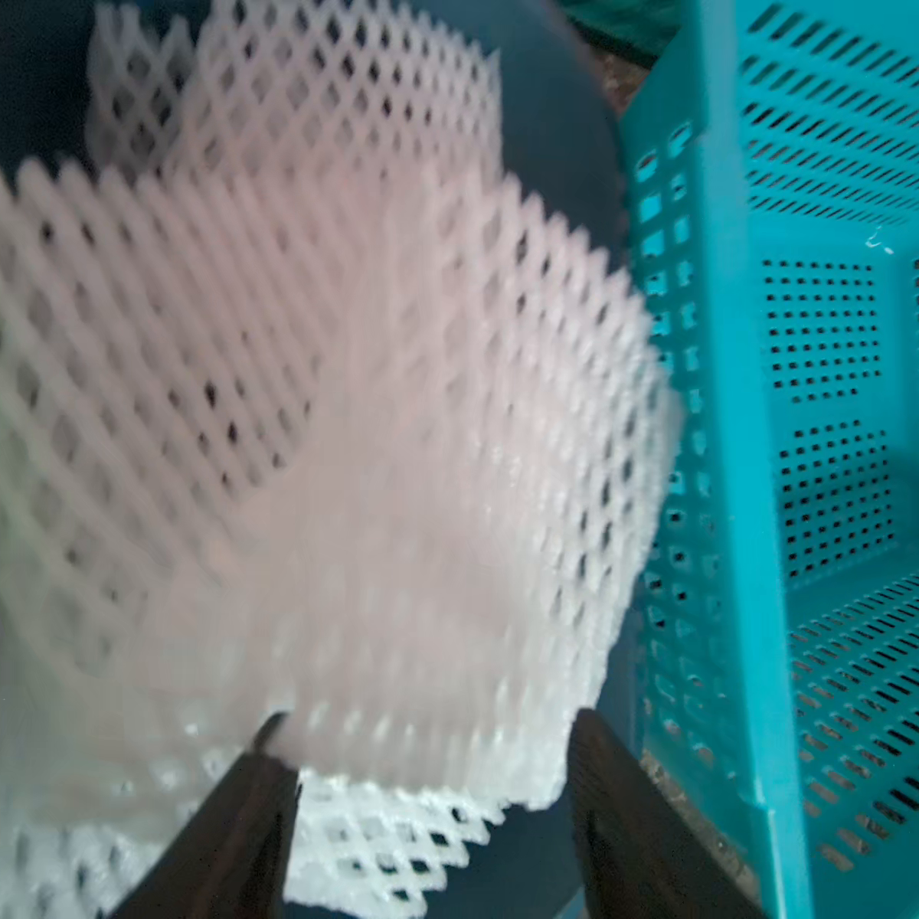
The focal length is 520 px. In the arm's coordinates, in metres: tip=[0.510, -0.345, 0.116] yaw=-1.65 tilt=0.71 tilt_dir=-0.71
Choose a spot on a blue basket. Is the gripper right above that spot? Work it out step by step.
Blue basket: at (904, 246)
Spot straight below the gripper: (310, 626)
Gap right in the picture ≈ 0.372 m
Gap up in the picture ≈ 0.185 m
Picture right, in the arm's axes = (cos(yaw), sin(yaw)) = (cos(-1.65), sin(-1.65)) = (-0.079, -0.997)
Picture up, in the arm's axes = (-sin(yaw), cos(yaw)) = (0.997, -0.079)
Move = gap right × picture right + gap up × picture up = 0.372 × (-0.079, -0.997) + 0.185 × (0.997, -0.079) = (0.155, -0.385) m
Goal = tip + move = (0.510, -0.345) + (0.155, -0.385) = (0.665, -0.730) m
Distance to move = √(0.155² + (-0.385)²) = 0.415 m
Lined up (within 0.02 m)? 0.415 ≥ 0.02, so no
